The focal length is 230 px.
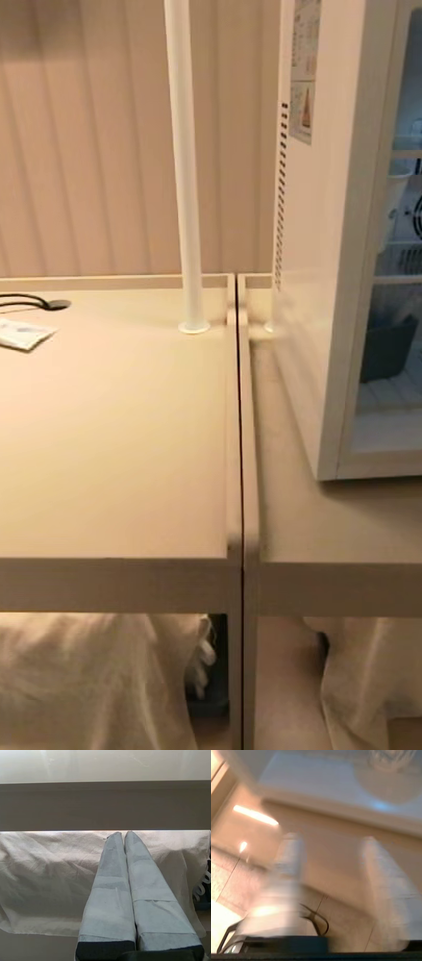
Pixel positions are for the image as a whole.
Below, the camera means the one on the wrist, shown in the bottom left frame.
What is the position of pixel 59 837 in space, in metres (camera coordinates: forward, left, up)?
(0.724, 0.144, 0.055)

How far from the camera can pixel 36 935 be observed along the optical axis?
75.8 centimetres

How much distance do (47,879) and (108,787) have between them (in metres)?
0.430

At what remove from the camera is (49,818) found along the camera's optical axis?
0.427 m

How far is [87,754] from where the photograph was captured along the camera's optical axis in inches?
17.63

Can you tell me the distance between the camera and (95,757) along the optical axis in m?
0.437

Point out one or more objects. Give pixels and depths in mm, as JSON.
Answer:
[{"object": "cloth-draped shelf", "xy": [35, 881], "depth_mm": 721}, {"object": "tabletop", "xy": [89, 764], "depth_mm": 416}]

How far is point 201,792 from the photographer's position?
0.373m

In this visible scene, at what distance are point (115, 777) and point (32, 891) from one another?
501 millimetres

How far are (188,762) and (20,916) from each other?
2.143ft

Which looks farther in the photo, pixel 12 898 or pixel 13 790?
pixel 12 898

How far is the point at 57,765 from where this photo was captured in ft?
1.369

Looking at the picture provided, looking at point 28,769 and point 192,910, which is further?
point 192,910

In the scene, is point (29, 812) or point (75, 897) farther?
point (75, 897)

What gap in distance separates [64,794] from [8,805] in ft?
0.346

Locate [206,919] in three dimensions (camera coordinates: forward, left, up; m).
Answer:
(0.725, -0.315, -0.199)

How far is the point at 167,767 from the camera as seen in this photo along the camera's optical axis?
0.392 metres

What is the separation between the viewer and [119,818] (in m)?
0.418
